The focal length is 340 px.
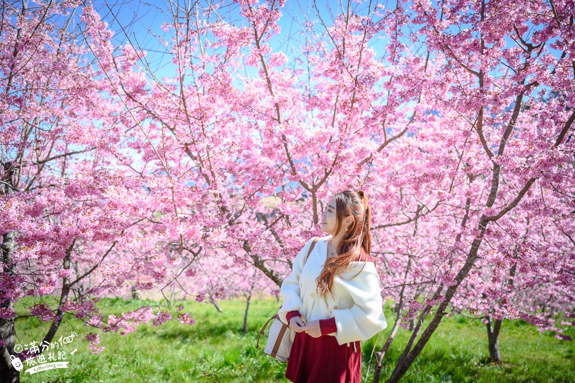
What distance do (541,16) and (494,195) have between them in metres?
1.90

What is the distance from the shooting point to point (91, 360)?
6113mm

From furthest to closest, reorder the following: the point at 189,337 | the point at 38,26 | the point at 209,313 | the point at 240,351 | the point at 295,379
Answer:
the point at 209,313
the point at 189,337
the point at 240,351
the point at 38,26
the point at 295,379

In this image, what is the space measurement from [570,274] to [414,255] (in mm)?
1814

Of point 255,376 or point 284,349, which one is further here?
point 255,376

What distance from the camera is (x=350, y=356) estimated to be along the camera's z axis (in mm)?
1958

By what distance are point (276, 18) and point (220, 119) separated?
1.53m

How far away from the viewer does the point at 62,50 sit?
5.23 meters

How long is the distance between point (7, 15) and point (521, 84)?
642 centimetres

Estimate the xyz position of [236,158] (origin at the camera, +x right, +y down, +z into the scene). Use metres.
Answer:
(-0.74, -0.48, 4.95)

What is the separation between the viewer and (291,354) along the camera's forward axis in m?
2.11

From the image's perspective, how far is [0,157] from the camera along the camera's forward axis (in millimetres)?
4555

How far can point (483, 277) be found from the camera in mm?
7488

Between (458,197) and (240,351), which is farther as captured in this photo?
(240,351)

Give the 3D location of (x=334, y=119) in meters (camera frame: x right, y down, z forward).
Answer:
(0.57, -0.89, 4.22)

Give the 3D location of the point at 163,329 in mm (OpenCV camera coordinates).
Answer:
(-3103, 3456, 8633)

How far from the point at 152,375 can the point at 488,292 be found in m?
5.08

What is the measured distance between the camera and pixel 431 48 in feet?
12.6

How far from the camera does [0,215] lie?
3457 millimetres

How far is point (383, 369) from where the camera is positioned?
5648mm

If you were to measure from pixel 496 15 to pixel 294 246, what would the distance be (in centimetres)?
323

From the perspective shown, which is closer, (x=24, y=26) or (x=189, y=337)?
(x=24, y=26)

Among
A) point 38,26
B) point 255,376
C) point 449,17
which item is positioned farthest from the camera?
point 255,376
